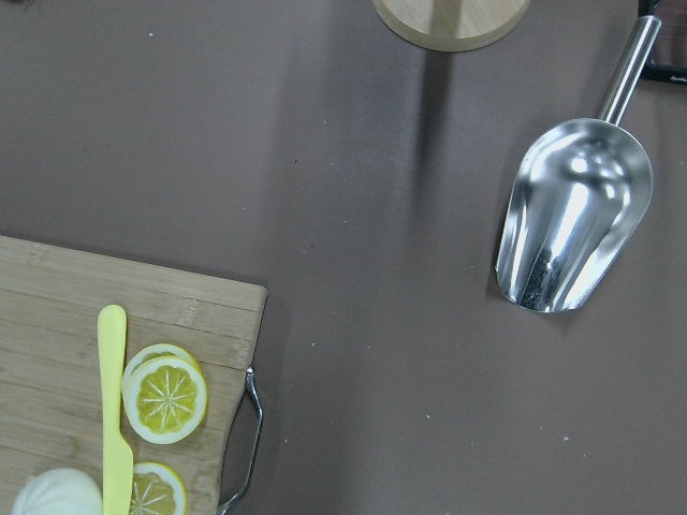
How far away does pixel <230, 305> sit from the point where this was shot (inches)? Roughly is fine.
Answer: 15 inches
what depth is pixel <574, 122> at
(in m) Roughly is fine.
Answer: 0.37 metres
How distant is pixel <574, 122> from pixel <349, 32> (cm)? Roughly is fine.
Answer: 21 centimetres
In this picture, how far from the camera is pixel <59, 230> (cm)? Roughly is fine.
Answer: 42 centimetres
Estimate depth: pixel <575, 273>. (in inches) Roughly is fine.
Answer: 15 inches
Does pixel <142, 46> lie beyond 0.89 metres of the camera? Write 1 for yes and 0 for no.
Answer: 0
